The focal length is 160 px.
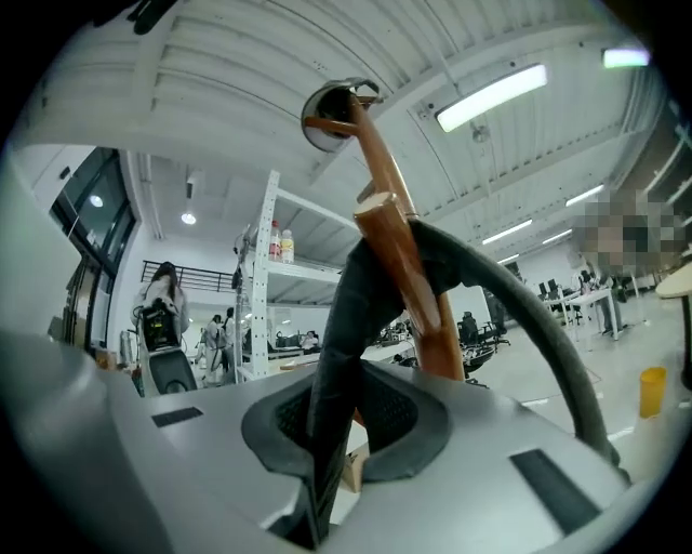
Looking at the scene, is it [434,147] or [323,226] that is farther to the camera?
[434,147]

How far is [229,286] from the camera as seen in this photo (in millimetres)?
4841

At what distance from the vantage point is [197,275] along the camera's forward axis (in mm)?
4242

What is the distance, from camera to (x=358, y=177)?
1834 millimetres

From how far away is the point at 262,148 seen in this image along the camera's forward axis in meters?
1.249

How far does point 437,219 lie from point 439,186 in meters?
0.628

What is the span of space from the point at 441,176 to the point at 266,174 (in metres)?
2.231

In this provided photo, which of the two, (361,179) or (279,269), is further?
(361,179)

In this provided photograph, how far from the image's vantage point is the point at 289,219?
0.942 metres

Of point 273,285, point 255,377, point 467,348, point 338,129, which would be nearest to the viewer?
point 338,129

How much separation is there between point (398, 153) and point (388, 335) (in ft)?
6.299

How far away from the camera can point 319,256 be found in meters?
1.479

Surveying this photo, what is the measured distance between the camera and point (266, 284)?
0.555m

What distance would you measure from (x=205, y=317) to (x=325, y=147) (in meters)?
6.510

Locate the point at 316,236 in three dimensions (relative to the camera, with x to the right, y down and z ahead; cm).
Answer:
(-23.7, -31.2, 117.1)

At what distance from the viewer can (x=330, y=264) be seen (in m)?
1.665

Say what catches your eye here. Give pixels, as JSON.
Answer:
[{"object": "strap", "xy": [344, 324]}, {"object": "brown wooden peg", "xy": [402, 254]}]

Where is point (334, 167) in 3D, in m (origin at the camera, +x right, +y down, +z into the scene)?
(-0.139, -1.139, 1.472)
